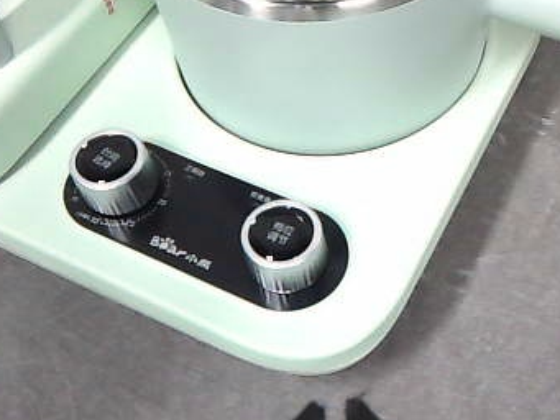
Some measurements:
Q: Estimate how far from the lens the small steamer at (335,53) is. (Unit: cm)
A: It's roughly 28.3 centimetres from the lens.
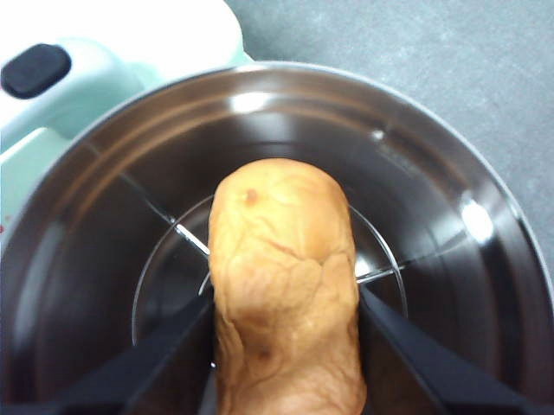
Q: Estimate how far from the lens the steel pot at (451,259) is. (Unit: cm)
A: It's roughly 13.0 centimetres from the lens.
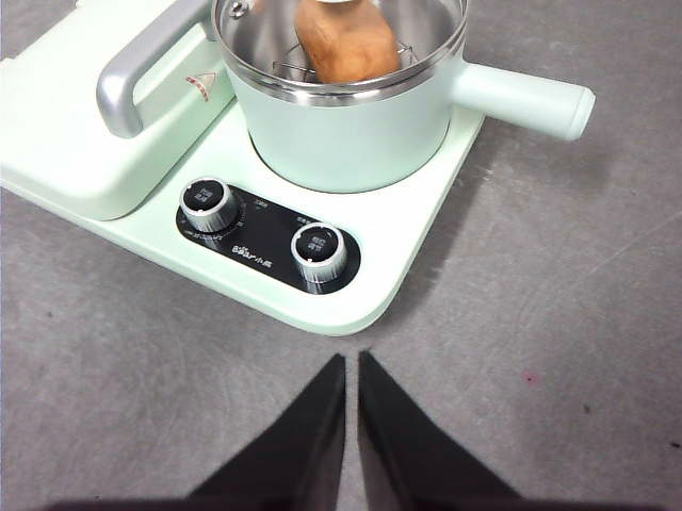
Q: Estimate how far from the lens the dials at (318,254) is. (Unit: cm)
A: It's roughly 29.0 centimetres from the lens.
